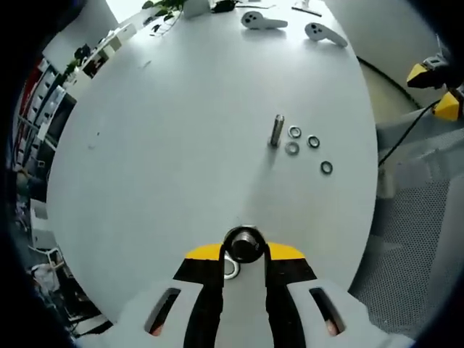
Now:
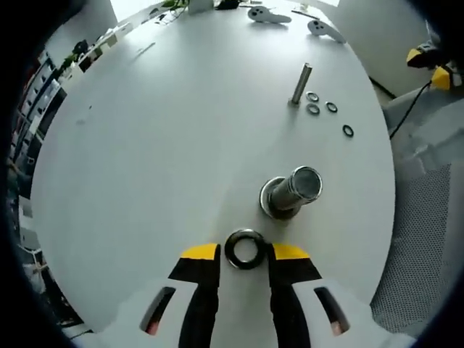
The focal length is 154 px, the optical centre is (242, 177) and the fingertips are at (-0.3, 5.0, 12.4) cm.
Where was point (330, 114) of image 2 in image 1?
[310, 151]
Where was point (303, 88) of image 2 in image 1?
[279, 133]
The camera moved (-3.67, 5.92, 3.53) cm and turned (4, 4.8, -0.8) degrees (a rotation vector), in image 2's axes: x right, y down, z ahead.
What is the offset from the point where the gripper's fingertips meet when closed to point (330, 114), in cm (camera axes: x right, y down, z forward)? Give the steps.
In image 1: (310, 151)
Lens distortion: too large to triangulate
Estimated depth ≈ 16.2 cm
Right of the camera ≈ 11.2 cm
Down from the camera ≈ -8.0 cm
From the fingertips = (right, down, depth) − fingertips = (11.2, -8.0, 16.2) − (-0.3, 5.0, 12.4) = (11.5, -13.0, 3.8) cm
Between the fingers? no
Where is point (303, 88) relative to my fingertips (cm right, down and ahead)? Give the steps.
In image 1: (279, 133)
Lens distortion: too large to triangulate
Estimated depth ≈ 13.5 cm
Right of the camera ≈ 6.5 cm
Down from the camera ≈ -9.4 cm
From the fingertips = (right, down, depth) − fingertips = (6.5, -9.4, 13.5) − (-0.3, 5.0, 12.4) = (6.8, -14.4, 1.1) cm
Between the fingers? no
